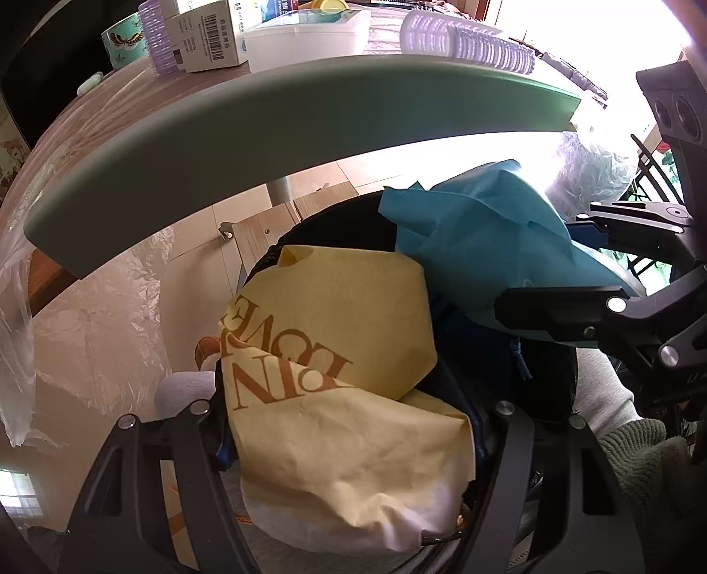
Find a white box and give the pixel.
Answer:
(305,37)

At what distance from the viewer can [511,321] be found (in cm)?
8.7

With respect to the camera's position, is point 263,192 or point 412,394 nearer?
point 412,394

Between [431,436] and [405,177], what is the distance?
3.872 ft

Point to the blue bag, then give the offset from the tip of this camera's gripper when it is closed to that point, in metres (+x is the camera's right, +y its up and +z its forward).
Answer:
[477, 238], offset (0.044, 0.052, -0.045)

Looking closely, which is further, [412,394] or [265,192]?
[265,192]

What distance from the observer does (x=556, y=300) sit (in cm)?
7.3

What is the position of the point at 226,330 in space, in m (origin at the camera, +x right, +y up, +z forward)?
(-0.042, -0.014, 0.083)

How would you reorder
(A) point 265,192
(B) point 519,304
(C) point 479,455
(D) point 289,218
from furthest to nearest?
(A) point 265,192
(D) point 289,218
(B) point 519,304
(C) point 479,455

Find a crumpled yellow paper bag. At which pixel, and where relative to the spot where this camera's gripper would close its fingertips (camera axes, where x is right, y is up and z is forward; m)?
[335,375], offset (-0.004, 0.009, -0.053)

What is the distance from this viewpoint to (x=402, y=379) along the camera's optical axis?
0.087 meters

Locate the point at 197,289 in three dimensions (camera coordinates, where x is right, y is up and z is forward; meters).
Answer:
(-0.547, -0.006, 0.858)

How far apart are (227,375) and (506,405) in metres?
0.088

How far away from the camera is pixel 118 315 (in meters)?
0.302

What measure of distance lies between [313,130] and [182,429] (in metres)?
0.100

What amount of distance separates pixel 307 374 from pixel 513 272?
7.9 cm

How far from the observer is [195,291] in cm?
85.4

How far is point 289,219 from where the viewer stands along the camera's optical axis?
18.34 inches

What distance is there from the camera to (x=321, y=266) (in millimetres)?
91

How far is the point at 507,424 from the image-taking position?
0.210 feet
